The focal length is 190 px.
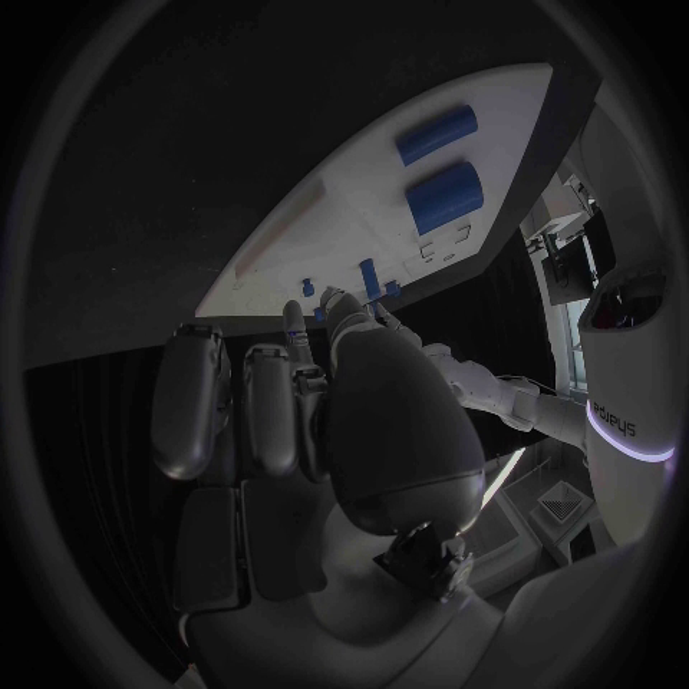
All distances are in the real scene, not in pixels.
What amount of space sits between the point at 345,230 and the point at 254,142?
93mm

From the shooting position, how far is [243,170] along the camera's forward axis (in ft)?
0.306

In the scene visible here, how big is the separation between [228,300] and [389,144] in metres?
0.226

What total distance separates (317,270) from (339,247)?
0.038 meters

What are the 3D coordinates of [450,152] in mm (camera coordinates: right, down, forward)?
(85, -116, 106)

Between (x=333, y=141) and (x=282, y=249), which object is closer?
(x=333, y=141)

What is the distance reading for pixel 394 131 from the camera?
0.290 ft

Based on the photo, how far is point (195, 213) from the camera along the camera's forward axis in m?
0.103

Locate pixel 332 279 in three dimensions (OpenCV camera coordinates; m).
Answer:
(-0.008, -0.067, 0.245)

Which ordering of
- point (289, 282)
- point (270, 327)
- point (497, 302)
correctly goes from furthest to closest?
point (497, 302)
point (270, 327)
point (289, 282)

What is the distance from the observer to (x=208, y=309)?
22.4 cm

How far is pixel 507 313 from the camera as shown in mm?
1090

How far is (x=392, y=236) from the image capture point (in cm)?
21.4

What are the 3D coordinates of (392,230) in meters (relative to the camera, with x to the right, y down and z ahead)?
(0.061, -0.103, 0.202)

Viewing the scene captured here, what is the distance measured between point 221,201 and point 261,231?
0.127 ft

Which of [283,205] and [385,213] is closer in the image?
[283,205]

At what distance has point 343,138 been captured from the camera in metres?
0.095

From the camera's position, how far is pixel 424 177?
0.130 meters

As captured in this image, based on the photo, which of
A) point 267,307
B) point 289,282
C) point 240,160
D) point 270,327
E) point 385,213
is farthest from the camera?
point 270,327

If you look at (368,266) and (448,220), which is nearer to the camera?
(448,220)

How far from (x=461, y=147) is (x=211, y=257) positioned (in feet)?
0.738

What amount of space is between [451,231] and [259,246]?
8.19 inches

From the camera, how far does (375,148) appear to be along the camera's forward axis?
0.099m
